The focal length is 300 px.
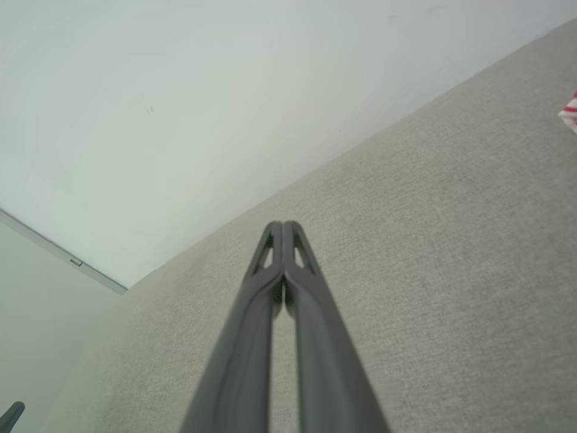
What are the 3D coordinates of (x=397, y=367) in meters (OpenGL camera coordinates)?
(0.073, -0.100, -0.198)

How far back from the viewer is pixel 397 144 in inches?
15.05

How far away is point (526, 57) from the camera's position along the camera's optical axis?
338 millimetres

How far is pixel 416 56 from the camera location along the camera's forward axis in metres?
0.54

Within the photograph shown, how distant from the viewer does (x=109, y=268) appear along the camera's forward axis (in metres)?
1.03

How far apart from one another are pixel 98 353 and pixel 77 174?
0.50 m

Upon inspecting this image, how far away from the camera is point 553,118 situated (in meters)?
0.25

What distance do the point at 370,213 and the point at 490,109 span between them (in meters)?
0.17

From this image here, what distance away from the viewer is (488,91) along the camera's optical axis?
33.7cm

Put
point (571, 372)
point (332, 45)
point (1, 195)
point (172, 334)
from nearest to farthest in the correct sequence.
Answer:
point (571, 372) < point (172, 334) < point (332, 45) < point (1, 195)

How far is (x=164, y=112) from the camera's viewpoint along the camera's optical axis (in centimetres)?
65.8

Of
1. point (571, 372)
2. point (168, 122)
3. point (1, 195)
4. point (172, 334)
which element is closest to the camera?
point (571, 372)

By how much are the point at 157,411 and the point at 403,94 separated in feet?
2.11

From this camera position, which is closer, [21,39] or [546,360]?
[546,360]

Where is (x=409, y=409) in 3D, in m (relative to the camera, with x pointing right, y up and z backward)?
(0.073, -0.117, -0.180)

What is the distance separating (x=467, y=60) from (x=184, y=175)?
657 mm

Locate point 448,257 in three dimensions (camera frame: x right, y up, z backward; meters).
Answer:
(0.120, -0.031, -0.224)

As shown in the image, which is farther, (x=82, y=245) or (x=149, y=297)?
(x=82, y=245)

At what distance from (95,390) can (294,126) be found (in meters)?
0.60

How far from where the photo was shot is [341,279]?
0.902ft

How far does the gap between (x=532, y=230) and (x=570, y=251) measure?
0.03 m

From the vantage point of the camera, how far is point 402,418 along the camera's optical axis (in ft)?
0.59

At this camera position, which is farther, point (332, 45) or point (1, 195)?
point (1, 195)
